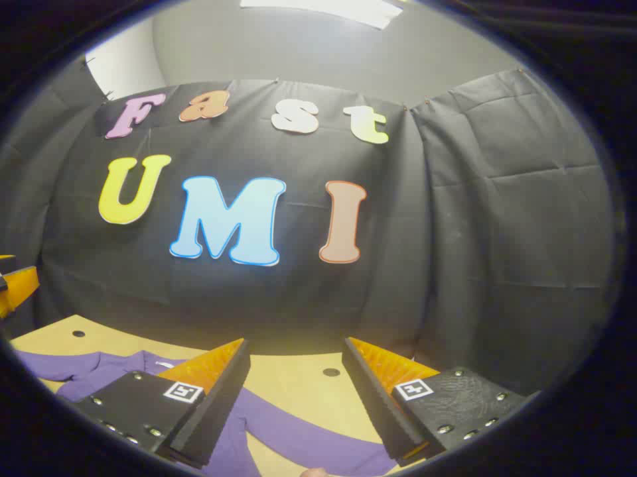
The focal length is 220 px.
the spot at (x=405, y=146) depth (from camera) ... 78.5 centimeters
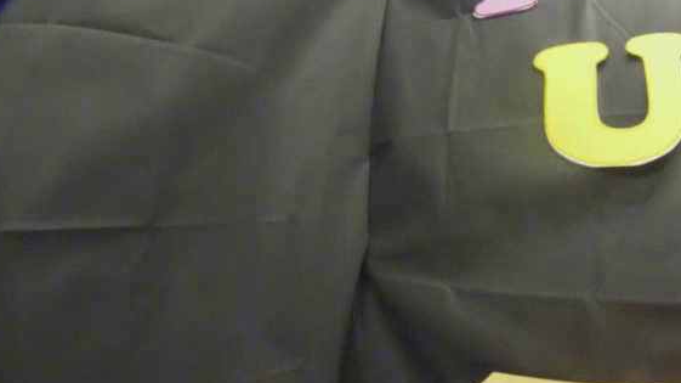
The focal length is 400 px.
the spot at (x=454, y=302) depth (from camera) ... 87.8 centimeters
